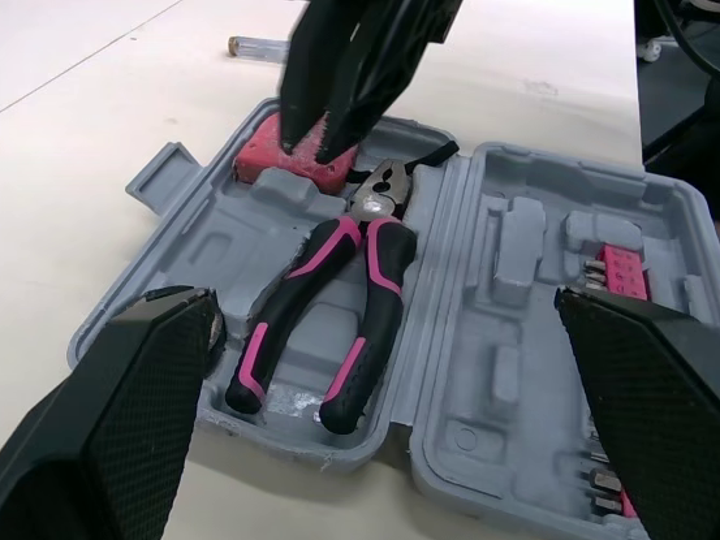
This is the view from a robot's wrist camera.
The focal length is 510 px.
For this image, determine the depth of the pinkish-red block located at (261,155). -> 0.268 m
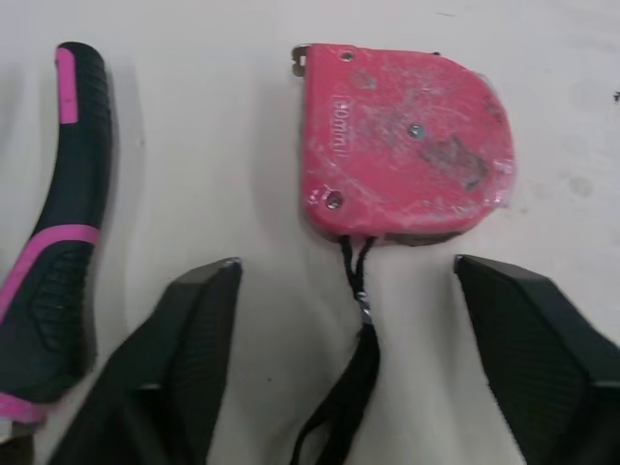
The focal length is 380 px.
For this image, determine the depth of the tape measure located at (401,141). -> 0.105 m
